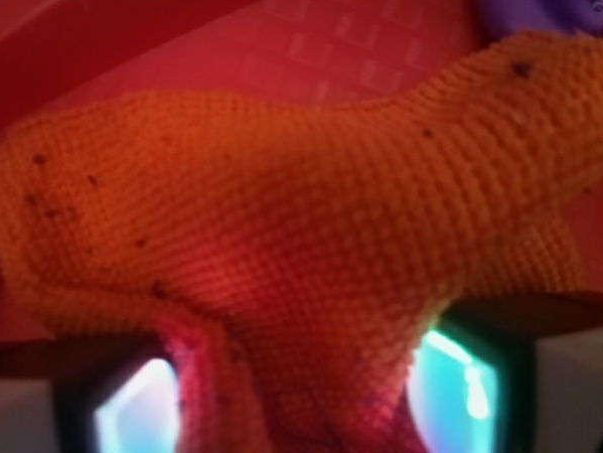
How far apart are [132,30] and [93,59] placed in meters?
0.011

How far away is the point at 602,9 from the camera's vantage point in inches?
2.23

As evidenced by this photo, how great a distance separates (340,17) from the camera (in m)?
0.075

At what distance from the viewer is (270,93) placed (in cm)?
7.4

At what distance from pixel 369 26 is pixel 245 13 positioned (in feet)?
0.094

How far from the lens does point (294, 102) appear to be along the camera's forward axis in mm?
75

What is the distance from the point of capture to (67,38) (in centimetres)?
6.1

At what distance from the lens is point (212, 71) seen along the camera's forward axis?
72 millimetres

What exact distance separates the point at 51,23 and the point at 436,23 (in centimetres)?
8.2

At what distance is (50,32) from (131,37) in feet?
0.051

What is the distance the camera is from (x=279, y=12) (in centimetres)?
7.4

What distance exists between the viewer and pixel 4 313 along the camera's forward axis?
6.7 cm

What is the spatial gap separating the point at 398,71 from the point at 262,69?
0.031m

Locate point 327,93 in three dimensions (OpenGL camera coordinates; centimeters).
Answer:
(0.6, 3.0, -7.6)

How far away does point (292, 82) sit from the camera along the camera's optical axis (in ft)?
0.245

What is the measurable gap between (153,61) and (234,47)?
0.018 meters

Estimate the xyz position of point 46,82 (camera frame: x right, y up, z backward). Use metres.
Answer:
(-0.054, 0.031, -0.066)

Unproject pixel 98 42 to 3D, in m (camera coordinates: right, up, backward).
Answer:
(-0.042, 0.038, -0.065)
